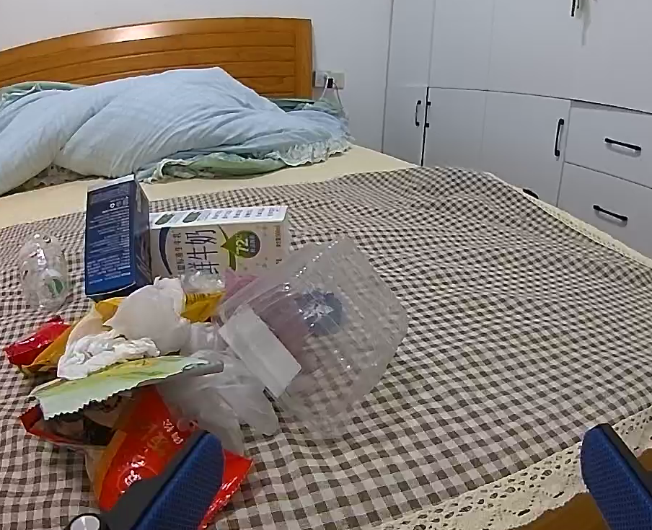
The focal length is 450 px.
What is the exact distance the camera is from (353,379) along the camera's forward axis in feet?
0.89

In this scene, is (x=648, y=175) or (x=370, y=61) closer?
(x=648, y=175)

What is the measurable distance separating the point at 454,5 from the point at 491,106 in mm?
533

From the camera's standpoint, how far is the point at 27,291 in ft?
1.46

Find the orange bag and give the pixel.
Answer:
[154, 461]

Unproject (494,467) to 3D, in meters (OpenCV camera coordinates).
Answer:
(0.103, 0.127, 0.244)

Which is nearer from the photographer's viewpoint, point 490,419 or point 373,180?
point 490,419

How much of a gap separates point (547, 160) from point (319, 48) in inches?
52.43

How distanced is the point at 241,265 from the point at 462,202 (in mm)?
452

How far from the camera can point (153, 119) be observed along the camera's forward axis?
3.787 ft

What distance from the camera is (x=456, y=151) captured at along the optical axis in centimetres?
175.2

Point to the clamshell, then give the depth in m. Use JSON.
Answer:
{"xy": [335, 332], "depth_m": 0.275}

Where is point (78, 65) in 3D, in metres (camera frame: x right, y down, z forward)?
(-1.153, -0.907, 1.643)

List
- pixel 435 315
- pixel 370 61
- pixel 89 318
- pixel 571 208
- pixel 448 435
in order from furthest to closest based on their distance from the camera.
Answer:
pixel 370 61 > pixel 571 208 > pixel 435 315 > pixel 89 318 > pixel 448 435

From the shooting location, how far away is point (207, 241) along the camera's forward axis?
50.9 centimetres

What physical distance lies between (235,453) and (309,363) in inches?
2.80

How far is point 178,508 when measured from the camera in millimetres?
86

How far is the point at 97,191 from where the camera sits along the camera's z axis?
453 millimetres

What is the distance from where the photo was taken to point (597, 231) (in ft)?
2.16
